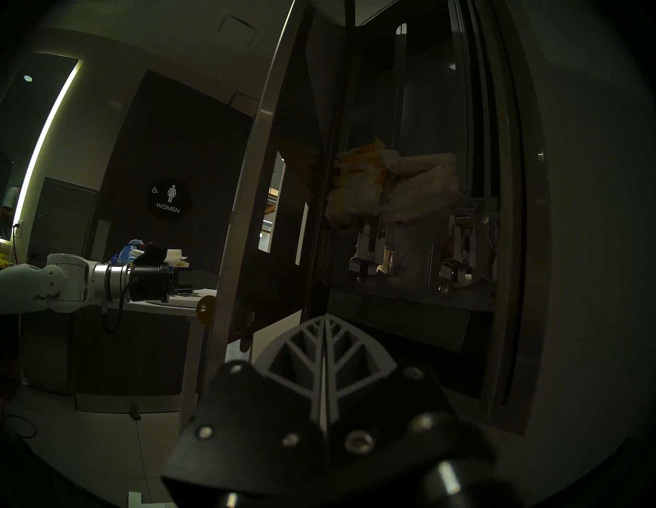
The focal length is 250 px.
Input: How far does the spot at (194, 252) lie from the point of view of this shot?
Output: 1.76 meters
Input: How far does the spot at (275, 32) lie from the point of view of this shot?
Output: 1.49 meters
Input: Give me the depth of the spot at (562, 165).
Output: 0.21 meters
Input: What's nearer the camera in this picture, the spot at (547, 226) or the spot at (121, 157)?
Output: the spot at (547, 226)
